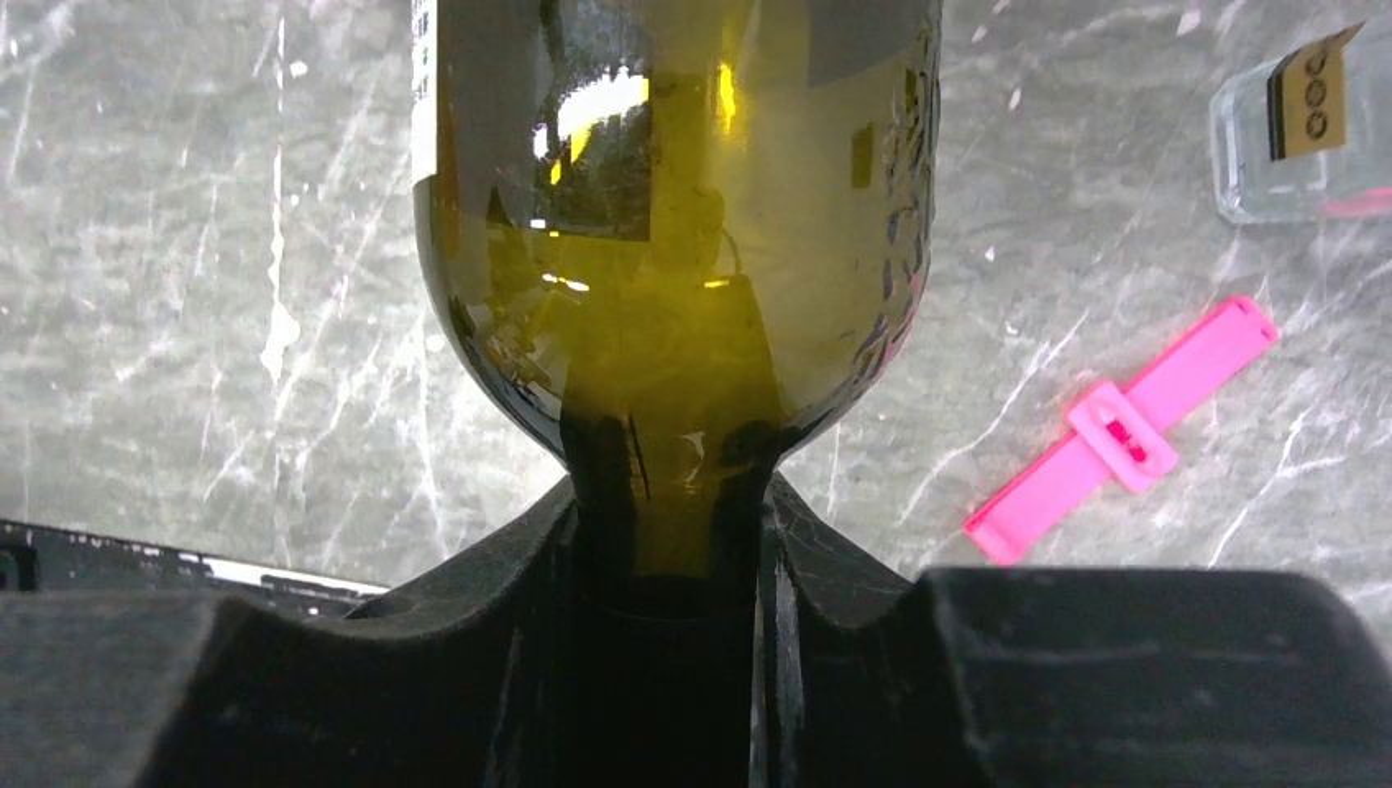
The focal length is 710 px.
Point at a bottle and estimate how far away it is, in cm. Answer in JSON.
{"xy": [673, 146], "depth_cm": 7.5}
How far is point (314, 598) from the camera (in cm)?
38.3
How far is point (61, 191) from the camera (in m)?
0.355
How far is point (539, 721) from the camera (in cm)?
9.2
